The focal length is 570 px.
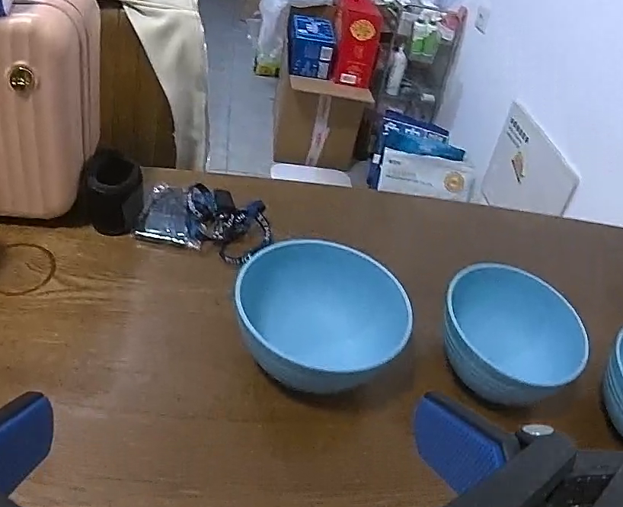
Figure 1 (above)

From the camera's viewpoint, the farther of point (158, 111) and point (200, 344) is point (158, 111).
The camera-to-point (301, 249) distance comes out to 0.519 m.
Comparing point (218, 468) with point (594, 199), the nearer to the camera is point (218, 468).
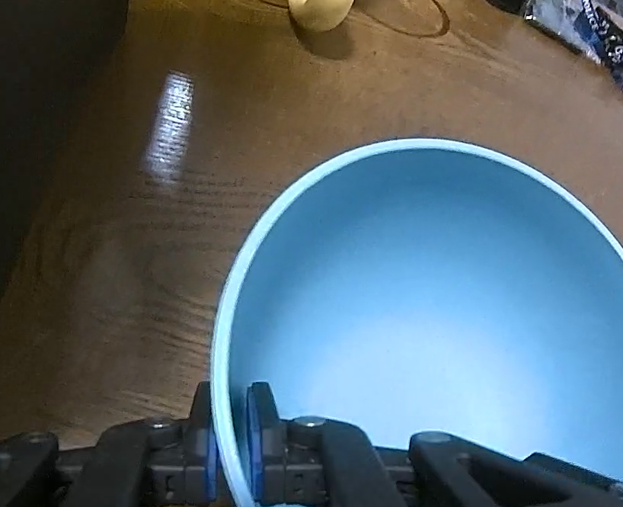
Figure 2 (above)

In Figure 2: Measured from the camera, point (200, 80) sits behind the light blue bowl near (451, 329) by 0.085 m.
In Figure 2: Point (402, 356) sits 0.199 m from the camera.
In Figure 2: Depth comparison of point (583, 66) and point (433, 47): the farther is point (583, 66).
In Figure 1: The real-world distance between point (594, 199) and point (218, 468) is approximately 1.145 m.
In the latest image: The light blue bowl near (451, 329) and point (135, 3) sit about 0.257 m from each other.
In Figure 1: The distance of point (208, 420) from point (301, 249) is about 0.175 m.
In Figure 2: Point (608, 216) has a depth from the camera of 0.334 m.
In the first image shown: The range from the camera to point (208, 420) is 0.440 m.
